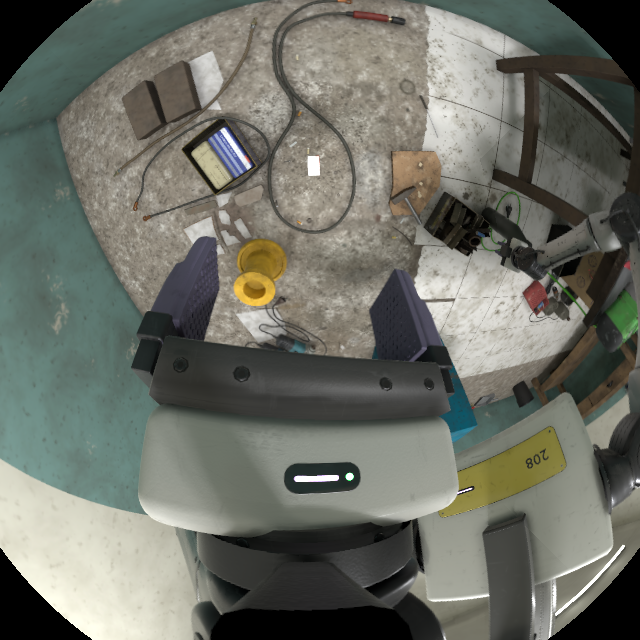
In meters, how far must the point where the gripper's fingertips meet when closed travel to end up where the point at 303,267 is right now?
0.850

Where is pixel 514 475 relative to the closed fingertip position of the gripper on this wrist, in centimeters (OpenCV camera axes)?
(27.9, 23.9, 6.8)

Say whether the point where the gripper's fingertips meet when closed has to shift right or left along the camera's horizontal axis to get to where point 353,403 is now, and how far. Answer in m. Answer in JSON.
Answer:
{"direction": "right", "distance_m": 0.019}

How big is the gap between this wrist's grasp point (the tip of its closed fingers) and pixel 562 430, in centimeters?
37.8

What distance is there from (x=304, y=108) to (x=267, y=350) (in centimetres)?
80.8

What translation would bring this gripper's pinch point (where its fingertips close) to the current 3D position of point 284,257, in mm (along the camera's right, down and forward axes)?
(-128, -218, 759)

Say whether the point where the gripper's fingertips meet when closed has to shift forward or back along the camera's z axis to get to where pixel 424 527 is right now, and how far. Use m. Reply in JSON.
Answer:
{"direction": "forward", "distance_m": 0.123}

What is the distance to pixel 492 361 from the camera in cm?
164.0

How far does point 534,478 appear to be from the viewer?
0.170 metres

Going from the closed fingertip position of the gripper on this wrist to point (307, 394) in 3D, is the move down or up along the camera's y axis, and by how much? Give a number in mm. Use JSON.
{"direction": "down", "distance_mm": 44}

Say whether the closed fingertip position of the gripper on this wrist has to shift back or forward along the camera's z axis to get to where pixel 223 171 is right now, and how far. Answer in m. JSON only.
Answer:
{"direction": "forward", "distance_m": 0.451}

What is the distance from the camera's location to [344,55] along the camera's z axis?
0.389 m

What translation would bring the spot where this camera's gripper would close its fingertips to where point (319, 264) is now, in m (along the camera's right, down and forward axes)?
(0.007, -0.203, 0.820)

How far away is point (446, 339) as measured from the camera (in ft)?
4.452

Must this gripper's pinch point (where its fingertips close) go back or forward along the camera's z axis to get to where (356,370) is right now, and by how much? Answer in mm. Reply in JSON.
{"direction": "back", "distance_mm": 58}

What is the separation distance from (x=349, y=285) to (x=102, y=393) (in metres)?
1.241

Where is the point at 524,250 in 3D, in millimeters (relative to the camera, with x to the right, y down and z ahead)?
(544, -185, 444)

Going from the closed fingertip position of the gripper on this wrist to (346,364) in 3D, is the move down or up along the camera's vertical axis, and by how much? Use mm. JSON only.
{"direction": "down", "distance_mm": 37}

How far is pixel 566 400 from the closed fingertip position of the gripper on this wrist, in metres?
0.376

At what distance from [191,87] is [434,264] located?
1.169 meters
